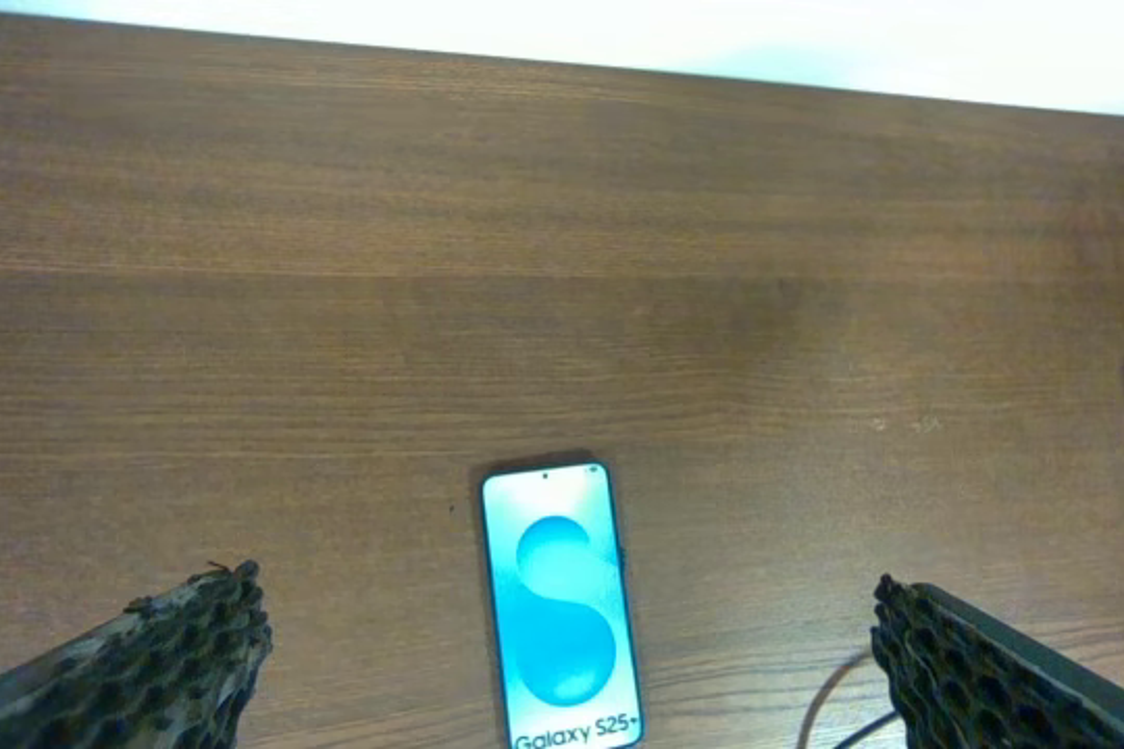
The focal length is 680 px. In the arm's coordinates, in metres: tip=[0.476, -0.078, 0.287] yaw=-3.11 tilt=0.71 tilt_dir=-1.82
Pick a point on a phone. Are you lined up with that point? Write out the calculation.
Phone: at (552, 537)
Spot straight below the gripper: (456, 548)
Gap right in the picture ≈ 0.052 m
Gap up in the picture ≈ 0.006 m
Picture right, in the arm's axes = (cos(yaw), sin(yaw)) = (cos(-3.11), sin(-3.11)) = (-1.000, -0.032)
Picture up, in the arm's axes = (-sin(yaw), cos(yaw)) = (0.032, -1.000)
Move = gap right × picture right + gap up × picture up = 0.052 × (-1.000, -0.032) + 0.006 × (0.032, -1.000) = (-0.052, -0.008) m
Target = tip + move = (0.476, -0.078) + (-0.052, -0.008) = (0.424, -0.086) m
Length of the move = √((-0.052)² + (-0.008)²) = 0.053 m
Lined up (within 0.02 m)? 0.053 ≥ 0.02, so no
